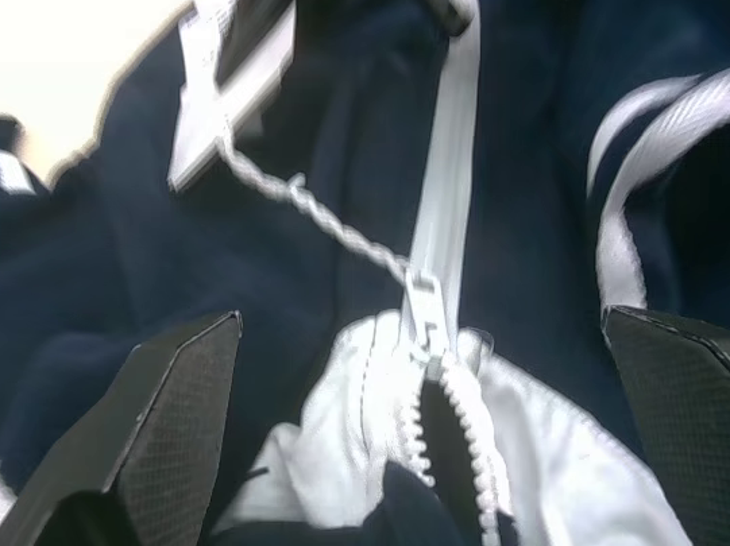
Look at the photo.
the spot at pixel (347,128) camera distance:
19 centimeters
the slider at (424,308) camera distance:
15 centimeters
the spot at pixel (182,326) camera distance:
9 centimeters
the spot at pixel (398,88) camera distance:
20 centimeters
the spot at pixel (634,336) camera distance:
9 centimeters
